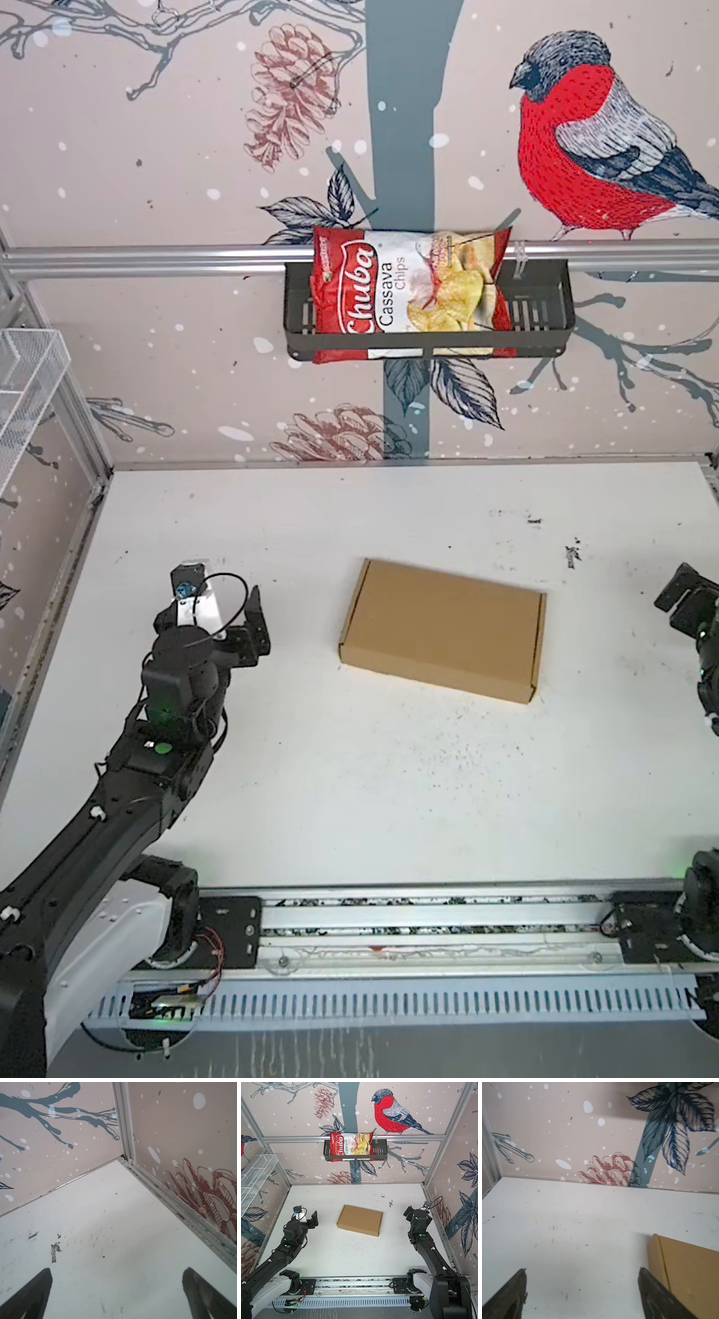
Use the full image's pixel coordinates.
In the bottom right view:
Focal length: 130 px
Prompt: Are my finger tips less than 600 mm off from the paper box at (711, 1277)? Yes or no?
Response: yes

